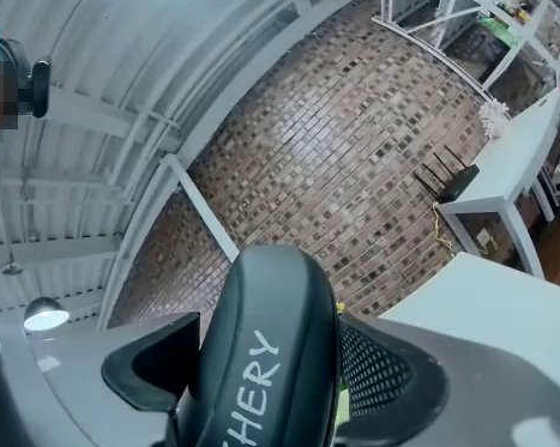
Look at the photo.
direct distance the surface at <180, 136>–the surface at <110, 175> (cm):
82.3
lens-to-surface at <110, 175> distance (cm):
120.1
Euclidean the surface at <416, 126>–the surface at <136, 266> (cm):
326.0
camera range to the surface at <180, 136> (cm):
165.7
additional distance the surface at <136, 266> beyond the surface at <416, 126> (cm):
104.2
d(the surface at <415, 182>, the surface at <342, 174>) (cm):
46.2
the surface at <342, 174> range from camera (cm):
112.7
